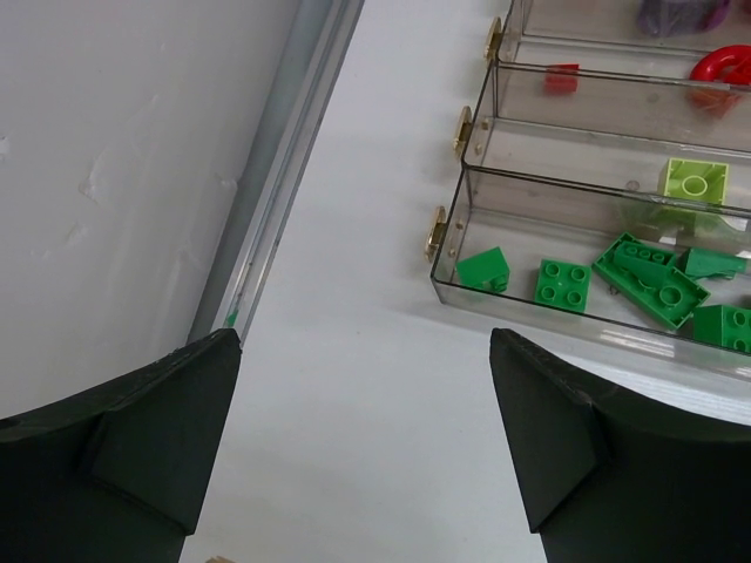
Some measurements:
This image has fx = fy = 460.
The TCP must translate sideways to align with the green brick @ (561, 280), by 12.6 cm right.
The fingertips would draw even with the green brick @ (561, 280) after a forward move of 11.0 cm.
